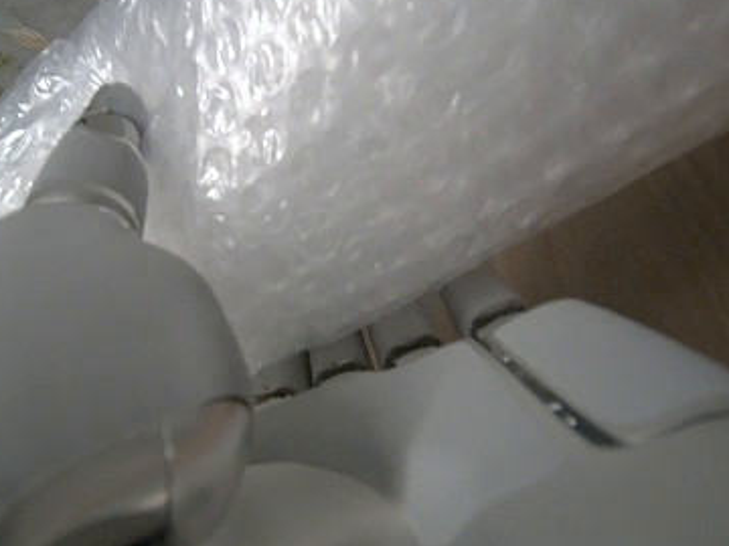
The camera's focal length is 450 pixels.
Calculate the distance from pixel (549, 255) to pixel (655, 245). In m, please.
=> about 0.065 m
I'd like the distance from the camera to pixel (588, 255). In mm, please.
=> about 266 mm
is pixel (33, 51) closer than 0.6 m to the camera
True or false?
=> false
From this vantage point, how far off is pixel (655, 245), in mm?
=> about 232 mm
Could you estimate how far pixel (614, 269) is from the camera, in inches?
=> about 9.6 in
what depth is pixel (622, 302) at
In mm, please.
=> about 232 mm
